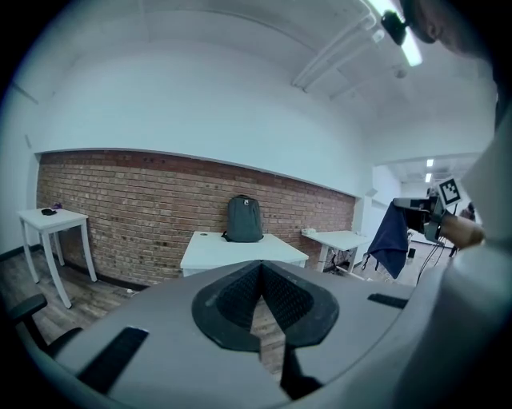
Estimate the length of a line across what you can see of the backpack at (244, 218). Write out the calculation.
Actual size ~ 26.7 cm
Edge pixels: (228, 217), (260, 220)
Size in the image = sqrt((260 - 228)**2 + (220 - 217)**2) = 32 px
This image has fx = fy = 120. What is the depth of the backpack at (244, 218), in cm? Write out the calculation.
Distance from the camera = focal length * actual size / size in the image = 120 * 26.7 / 32 = 100.1 cm
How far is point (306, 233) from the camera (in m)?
1.384
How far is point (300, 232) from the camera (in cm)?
147.5
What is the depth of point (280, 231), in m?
1.365
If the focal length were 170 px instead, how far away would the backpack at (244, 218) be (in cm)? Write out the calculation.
Distance from the camera = focal length * actual size / size in the image = 170 * 26.7 / 32 = 141.8 cm
